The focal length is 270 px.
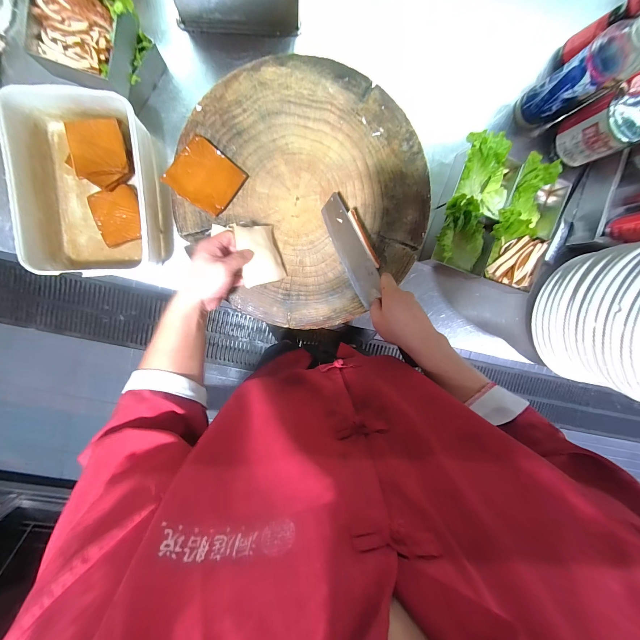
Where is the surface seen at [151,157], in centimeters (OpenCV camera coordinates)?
(-32.9, -31.7, 53.1)

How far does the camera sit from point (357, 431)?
28.6cm

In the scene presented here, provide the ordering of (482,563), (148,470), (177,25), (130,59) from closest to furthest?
(482,563) → (148,470) → (130,59) → (177,25)

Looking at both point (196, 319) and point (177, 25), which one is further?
point (177, 25)

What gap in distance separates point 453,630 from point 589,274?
659mm

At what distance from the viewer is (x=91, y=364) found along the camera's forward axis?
1.60m

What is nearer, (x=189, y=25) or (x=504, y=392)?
(x=504, y=392)

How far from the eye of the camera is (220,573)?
0.603 ft

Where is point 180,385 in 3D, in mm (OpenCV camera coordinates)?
(-184, 87, 358)

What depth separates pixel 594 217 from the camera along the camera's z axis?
0.61 meters

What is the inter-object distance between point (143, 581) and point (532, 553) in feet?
0.84

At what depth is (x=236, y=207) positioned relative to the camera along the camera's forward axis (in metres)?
0.49

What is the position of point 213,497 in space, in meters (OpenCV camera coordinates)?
(-0.091, 0.151, 0.232)

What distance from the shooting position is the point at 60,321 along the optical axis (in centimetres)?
133.2

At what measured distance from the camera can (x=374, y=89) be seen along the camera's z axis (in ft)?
1.58

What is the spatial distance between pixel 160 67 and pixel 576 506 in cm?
86.6

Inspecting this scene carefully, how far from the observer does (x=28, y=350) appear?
4.928ft

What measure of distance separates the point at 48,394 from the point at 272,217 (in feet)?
5.98

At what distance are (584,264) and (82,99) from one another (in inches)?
39.06

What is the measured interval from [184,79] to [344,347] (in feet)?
2.02

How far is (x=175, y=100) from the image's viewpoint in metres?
0.54

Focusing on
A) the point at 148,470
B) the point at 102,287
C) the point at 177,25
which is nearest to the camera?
the point at 148,470

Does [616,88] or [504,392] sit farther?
[616,88]
